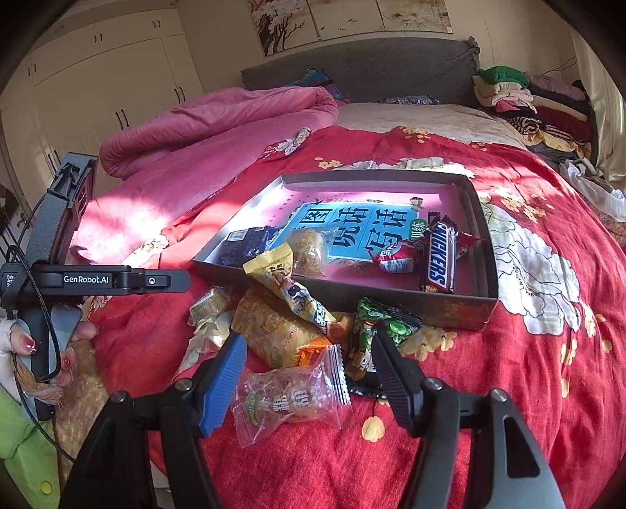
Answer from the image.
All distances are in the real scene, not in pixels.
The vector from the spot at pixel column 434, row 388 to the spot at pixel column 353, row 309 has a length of 11.8 cm.
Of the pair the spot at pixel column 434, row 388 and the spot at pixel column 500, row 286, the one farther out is the spot at pixel column 500, row 286.
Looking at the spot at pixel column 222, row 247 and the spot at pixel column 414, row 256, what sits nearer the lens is the spot at pixel column 414, row 256.
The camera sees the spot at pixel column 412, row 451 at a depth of 10.7 cm.
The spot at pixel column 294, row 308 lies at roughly 17.5 cm from the camera.
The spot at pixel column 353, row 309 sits 18.4 cm from the camera.
